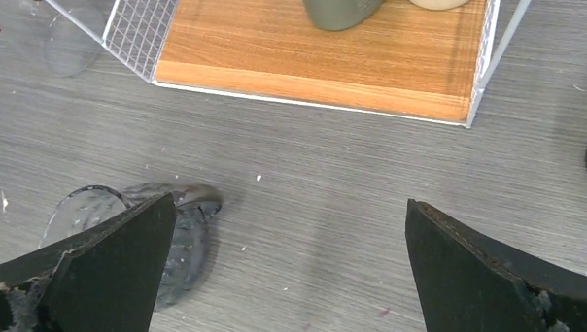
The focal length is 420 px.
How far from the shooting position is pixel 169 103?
16.35 inches

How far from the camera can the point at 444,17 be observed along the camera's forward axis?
1.156ft

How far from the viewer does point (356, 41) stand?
0.37m

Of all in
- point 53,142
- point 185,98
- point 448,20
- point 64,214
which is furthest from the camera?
point 53,142

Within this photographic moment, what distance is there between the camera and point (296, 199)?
14.15 inches

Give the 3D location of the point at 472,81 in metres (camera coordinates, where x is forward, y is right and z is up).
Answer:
(0.333, 0.143, 0.068)

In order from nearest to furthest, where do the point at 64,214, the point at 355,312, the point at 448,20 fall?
the point at 64,214, the point at 355,312, the point at 448,20

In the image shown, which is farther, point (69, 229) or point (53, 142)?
point (53, 142)

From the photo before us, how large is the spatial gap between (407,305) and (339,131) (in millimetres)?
151

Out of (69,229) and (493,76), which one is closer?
(69,229)

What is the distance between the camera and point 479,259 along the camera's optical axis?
9.1 cm

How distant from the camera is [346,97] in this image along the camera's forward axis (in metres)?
0.36

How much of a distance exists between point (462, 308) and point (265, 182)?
0.28 metres

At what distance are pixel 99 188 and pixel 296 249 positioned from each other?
0.16 meters

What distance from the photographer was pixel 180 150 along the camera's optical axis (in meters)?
0.40

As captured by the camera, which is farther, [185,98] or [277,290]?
[185,98]

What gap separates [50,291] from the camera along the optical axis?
0.08 meters

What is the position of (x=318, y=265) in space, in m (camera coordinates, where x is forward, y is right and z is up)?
(0.342, 0.020, -0.081)

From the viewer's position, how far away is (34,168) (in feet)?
1.44

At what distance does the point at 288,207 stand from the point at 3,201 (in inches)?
12.19

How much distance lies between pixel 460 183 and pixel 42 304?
0.31 meters

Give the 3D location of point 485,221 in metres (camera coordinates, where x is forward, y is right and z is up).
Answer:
(0.318, 0.146, -0.042)

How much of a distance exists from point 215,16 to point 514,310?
39.4 centimetres
